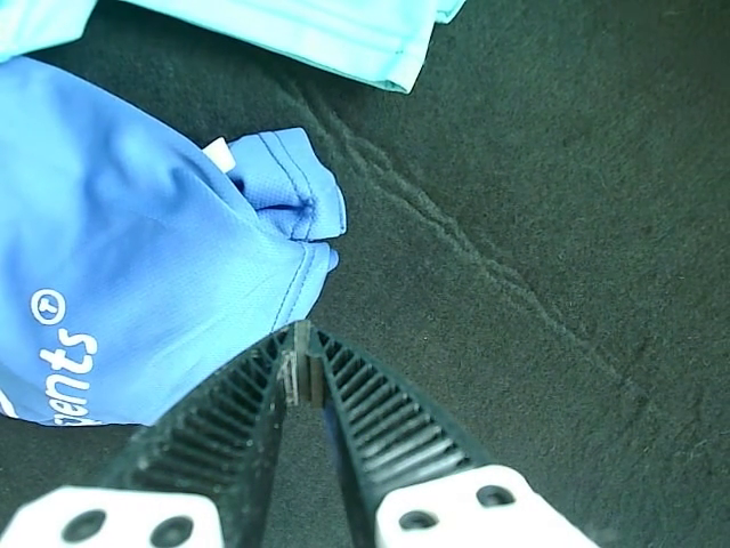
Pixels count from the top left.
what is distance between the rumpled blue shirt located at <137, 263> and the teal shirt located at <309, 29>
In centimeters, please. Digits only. 9.8
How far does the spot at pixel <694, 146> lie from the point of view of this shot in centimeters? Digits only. 22.4
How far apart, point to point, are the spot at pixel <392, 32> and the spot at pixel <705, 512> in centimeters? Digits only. 29.4
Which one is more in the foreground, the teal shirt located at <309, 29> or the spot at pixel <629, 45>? teal shirt located at <309, 29>
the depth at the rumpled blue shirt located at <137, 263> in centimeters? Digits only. 17.4
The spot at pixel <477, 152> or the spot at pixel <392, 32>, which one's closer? spot at pixel <392, 32>
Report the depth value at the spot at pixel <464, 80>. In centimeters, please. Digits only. 21.3
